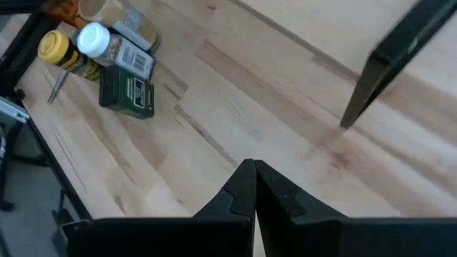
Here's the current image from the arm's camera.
If I'm looking through this camera, how far away is the white-lidded jar at (103, 46), in m? Reply in plain English.
About 0.31m from the camera.
how wide the white-lidded jar at (103, 46) is, in m? Reply in plain English.
I'd put it at 0.05m.
